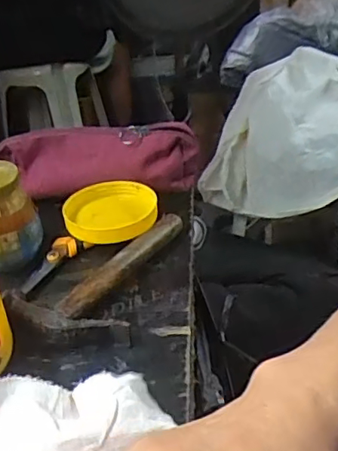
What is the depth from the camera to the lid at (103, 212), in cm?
57.7
